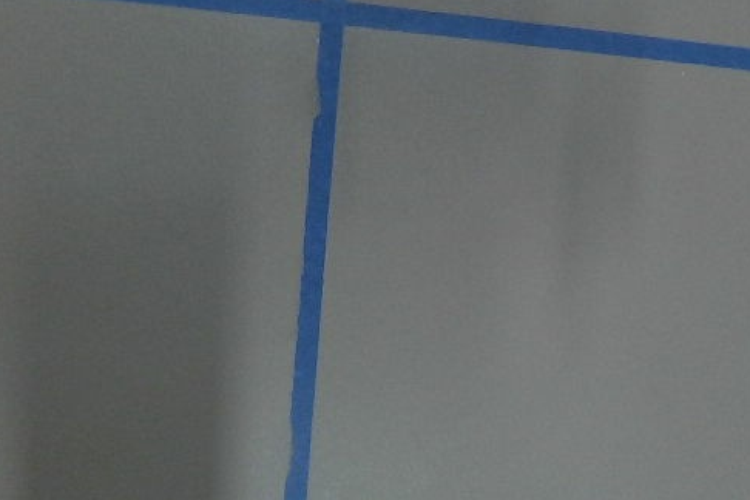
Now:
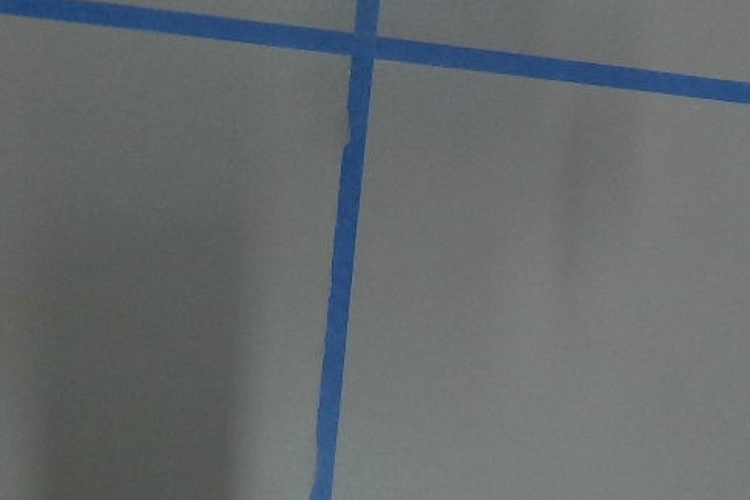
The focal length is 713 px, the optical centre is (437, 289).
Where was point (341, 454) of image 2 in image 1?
[317, 439]
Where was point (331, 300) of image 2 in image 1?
[303, 279]
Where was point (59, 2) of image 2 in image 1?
out of view
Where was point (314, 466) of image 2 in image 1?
[289, 452]
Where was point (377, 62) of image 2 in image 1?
[347, 29]
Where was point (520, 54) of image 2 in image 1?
[499, 19]
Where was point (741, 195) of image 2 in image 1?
[733, 165]
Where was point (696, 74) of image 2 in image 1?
[685, 38]
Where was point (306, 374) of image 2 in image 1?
[279, 356]
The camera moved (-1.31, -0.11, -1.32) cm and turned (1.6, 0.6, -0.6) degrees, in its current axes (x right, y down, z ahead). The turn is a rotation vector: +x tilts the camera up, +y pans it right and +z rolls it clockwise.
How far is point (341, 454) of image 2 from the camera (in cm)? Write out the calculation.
Same point in image 1: (317, 439)
Lens distortion: small
Without the rotation = (317, 439) rotated by (-1.6, -0.6, 0.6) degrees = (307, 459)
Shift in x = 307 − 341 = -34 px
Pixels from centre = 307 − 437 = -130 px
Depth = (focal length × move right − pixels from centre × move ahead) / shift = (713 × (-1.31) − (-130) × (-1.32)) / (-34) = (-934.03 − 171.6) / (-34) = -1105.63 / (-34) = 32.5 cm
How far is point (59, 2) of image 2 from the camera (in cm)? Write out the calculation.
Same point in image 1: out of view, so can't triangulate
Depth by eye ≈ 30.8 cm
